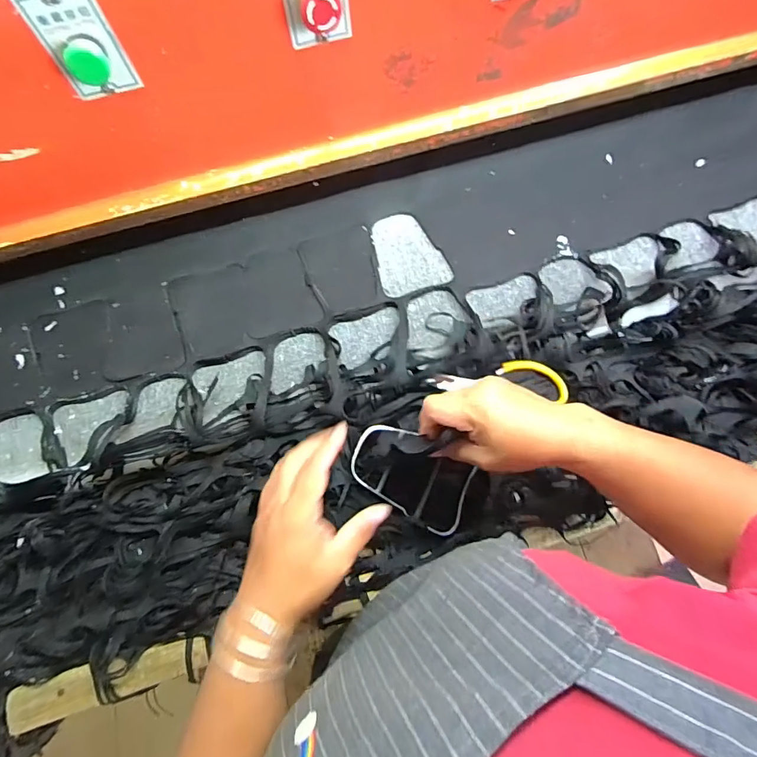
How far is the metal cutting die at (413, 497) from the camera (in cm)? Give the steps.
Opposite edges: (358, 438), (463, 508)
Physical size ≈ 13.7 cm
Size in pixels = sqrt((463 - 358)^2 + (508 - 438)^2) = 126 px
Focal length ≈ 440 px
Distance from the camera = focal length * physical size / size in pixels = 440 * 13.7 / 126 = 47.8 cm
